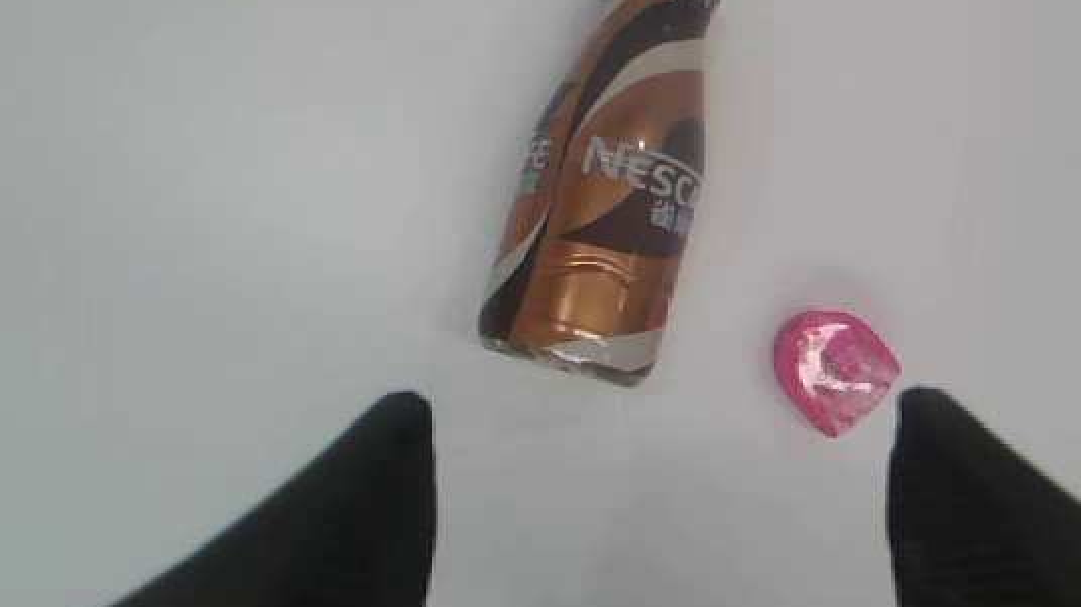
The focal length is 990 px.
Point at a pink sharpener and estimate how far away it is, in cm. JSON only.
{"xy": [835, 366], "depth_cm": 34.3}
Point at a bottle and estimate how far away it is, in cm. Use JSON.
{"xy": [612, 178], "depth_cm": 29.5}
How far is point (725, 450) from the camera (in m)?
0.349
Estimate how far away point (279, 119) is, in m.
0.338
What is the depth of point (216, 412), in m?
0.325
